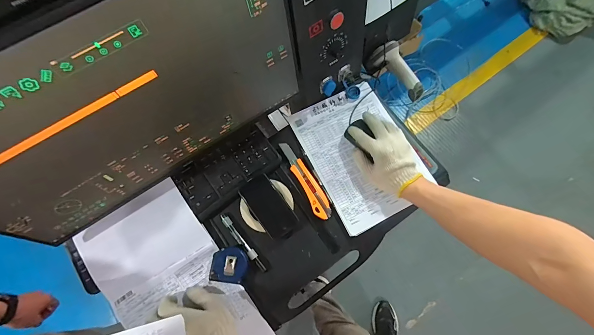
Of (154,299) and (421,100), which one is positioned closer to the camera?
(154,299)

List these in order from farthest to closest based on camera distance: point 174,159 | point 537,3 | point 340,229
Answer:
1. point 537,3
2. point 340,229
3. point 174,159

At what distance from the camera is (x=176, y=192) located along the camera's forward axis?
0.586 m

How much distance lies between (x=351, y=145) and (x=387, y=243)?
3.238ft

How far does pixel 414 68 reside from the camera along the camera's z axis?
1785 mm

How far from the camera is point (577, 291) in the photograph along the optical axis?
310 mm

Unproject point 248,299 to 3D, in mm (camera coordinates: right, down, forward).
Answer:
(-92, 250, 546)

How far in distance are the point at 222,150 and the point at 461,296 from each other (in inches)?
49.50

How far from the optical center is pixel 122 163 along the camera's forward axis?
1.546ft

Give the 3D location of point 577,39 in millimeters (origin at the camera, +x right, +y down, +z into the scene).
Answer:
(1983, -905, 2040)

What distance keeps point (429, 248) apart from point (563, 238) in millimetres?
1093

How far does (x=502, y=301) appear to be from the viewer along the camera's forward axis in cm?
117.1

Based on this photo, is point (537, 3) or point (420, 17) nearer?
point (420, 17)

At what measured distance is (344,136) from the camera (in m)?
0.641

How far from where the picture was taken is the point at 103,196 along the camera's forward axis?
0.503 m

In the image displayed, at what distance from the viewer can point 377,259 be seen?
57.48 inches

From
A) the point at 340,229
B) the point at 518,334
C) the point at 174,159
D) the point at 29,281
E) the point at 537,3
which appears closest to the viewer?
the point at 174,159

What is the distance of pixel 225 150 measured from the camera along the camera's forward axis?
24.49 inches

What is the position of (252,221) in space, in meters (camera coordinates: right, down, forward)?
(-0.089, 0.108, 0.579)

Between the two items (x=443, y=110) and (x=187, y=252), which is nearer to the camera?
(x=187, y=252)

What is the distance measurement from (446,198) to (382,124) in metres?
0.193

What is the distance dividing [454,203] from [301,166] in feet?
0.973

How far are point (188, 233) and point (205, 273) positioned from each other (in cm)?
8.4
